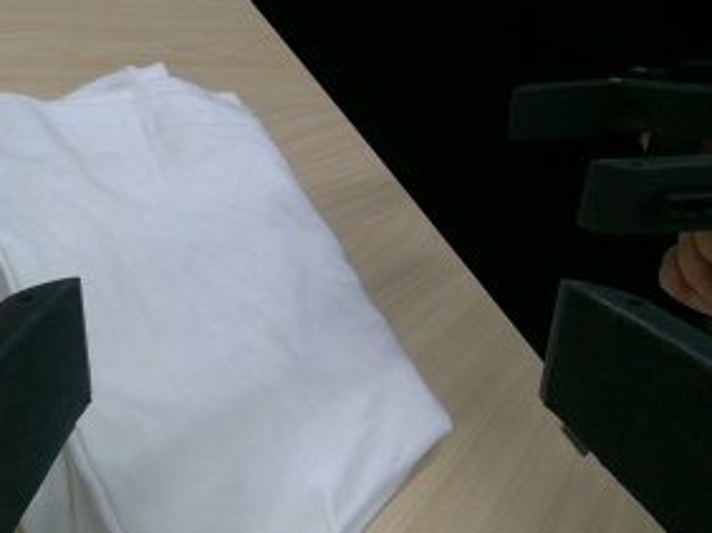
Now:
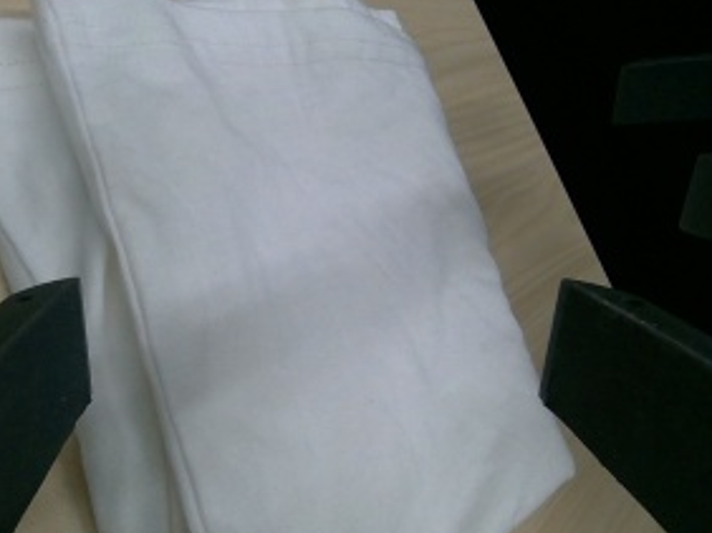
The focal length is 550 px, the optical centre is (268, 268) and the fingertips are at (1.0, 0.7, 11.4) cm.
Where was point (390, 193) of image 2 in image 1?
[242, 220]
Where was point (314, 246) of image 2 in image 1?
[178, 263]
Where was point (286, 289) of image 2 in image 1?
[156, 295]
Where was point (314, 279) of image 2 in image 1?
[181, 287]
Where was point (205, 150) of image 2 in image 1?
[73, 197]
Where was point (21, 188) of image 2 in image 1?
out of view
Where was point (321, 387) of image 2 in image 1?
[196, 367]
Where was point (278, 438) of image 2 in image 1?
[159, 404]
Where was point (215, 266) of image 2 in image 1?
[89, 278]
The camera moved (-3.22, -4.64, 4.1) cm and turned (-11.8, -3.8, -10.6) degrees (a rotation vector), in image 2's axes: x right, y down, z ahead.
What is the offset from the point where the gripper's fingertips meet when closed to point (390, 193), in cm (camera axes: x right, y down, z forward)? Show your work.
In image 1: (242, 220)
Lens distortion: small
Without the rotation = (242, 220) rotated by (11.8, 3.8, 10.6) degrees = (299, 102)
Disparity in x = 299 - 390 = -91 px
Pixels from centre = 299 - 268 = 31 px
Depth = (focal length * move right - pixels from centre * move ahead) / disparity = (550 * (-3.22) - 31 * 4.1) / (-91) = (-1771 - 127.1) / (-91) = -1898.1 / (-91) = 20.9 cm
Right of the camera = (x - centre x) * depth / focal length = (390 - 268) * 20.9 / 550 = 4.6 cm
Down from the camera = (y - centre y) * depth / focal length = (193 - 268) * 20.9 / 550 = -2.9 cm
From the fingertips = (right, down, depth) - fingertips = (4.6, -2.9, 20.9) - (1.0, 0.7, 11.4) = (3.6, -3.6, 9.5) cm
Would the fingertips close on that exact spot? no
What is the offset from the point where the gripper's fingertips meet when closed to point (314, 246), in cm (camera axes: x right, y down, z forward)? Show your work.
In image 1: (178, 263)
Lens distortion: small
Without the rotation = (178, 263) rotated by (11.8, 3.8, 10.6) degrees = (226, 135)
Disparity in y = 135 - 246 = -111 px
Pixels from centre = 135 - 268 = -133 px
Depth = (focal length * move down - pixels from centre * move ahead) / disparity = (550 * (-4.64) - (-133) * 4.1) / (-111) = (-2552 - (-545.3)) / (-111) = -2006.7 / (-111) = 18.1 cm
Right of the camera = (x - centre x) * depth / focal length = (314 - 268) * 18.1 / 550 = 1.5 cm
Down from the camera = (y - centre y) * depth / focal length = (246 - 268) * 18.1 / 550 = -0.7 cm
From the fingertips = (right, down, depth) - fingertips = (1.5, -0.7, 18.1) - (1.0, 0.7, 11.4) = (0.5, -1.4, 6.7) cm
Would the fingertips close on that exact spot? no
